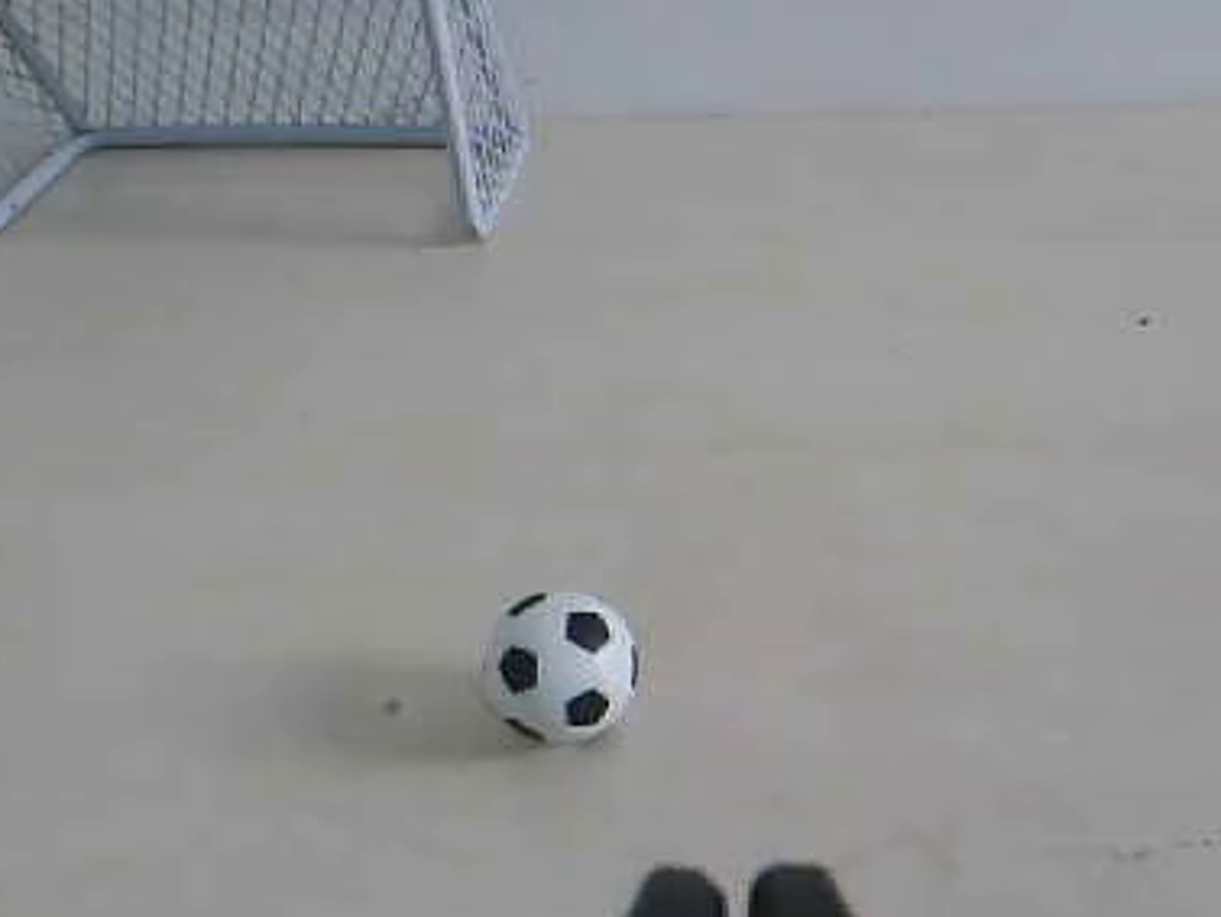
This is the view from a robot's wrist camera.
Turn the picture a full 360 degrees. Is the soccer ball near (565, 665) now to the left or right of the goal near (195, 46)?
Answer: right
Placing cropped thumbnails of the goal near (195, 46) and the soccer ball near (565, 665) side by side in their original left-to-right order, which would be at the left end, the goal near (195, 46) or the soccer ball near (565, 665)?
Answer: the goal
